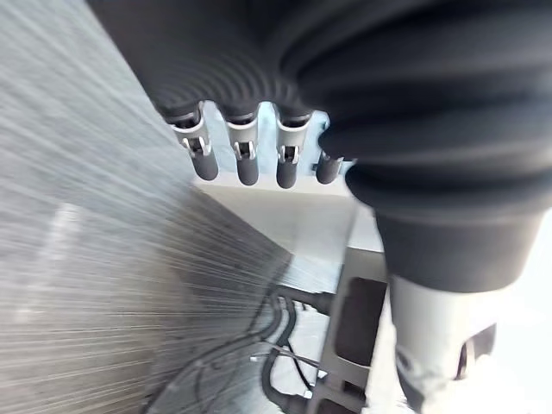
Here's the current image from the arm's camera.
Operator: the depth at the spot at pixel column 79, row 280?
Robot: approximately 633 millimeters
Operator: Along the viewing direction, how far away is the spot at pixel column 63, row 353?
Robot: approximately 623 millimeters
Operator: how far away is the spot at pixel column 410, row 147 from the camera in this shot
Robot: approximately 65 millimeters
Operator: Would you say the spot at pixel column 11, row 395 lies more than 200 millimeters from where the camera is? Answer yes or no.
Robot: yes
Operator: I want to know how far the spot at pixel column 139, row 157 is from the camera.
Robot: approximately 717 millimeters
